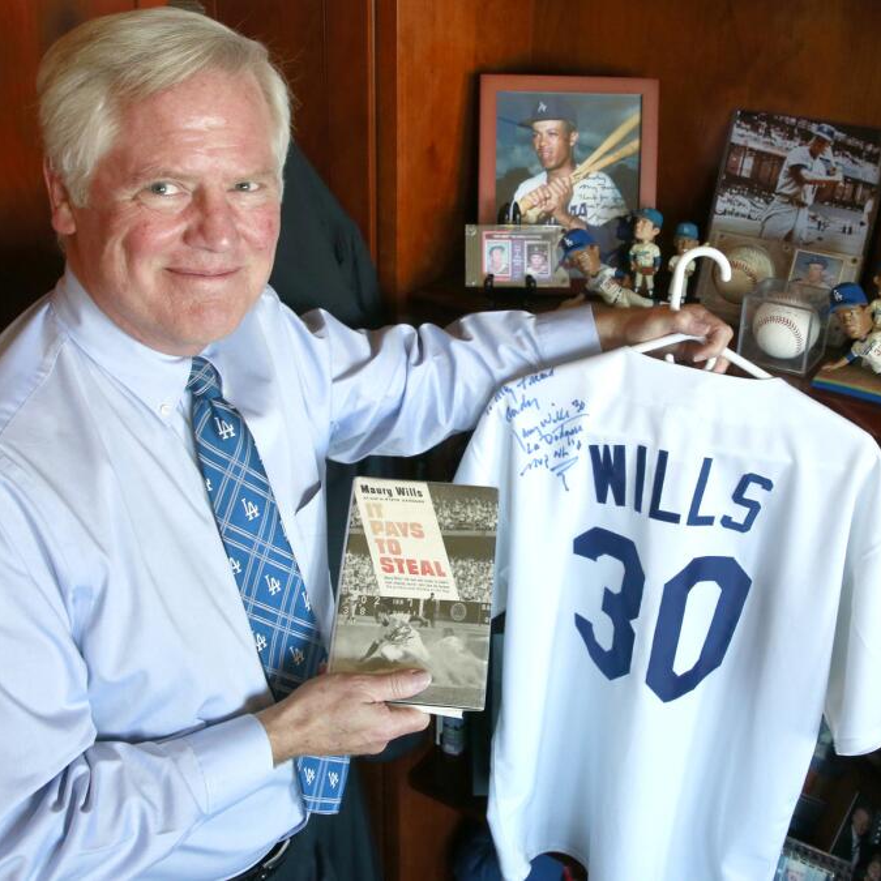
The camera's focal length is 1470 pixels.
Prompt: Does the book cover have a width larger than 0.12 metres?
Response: Yes.

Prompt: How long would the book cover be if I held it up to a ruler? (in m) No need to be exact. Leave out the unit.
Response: 0.2

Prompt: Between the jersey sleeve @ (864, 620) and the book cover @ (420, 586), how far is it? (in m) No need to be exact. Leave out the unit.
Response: 0.5

